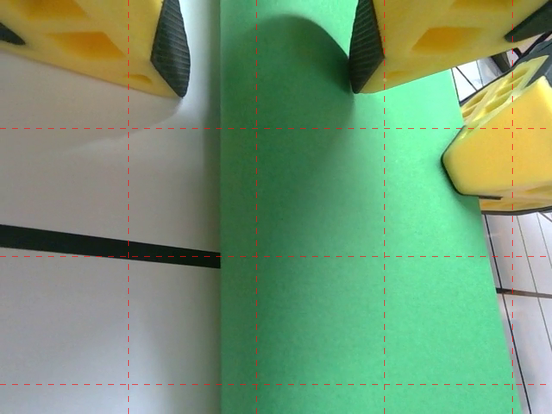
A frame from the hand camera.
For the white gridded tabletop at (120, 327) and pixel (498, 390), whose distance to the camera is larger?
pixel (498, 390)
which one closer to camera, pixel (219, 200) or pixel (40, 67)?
pixel (40, 67)
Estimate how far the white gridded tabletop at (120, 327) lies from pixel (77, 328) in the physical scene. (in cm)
0.8cm
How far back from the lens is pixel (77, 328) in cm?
6.2cm
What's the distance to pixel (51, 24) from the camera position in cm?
5.8cm
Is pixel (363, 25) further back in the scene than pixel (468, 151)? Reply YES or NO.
NO
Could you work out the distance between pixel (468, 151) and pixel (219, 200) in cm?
8.3cm
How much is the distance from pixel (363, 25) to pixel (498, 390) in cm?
10.5cm
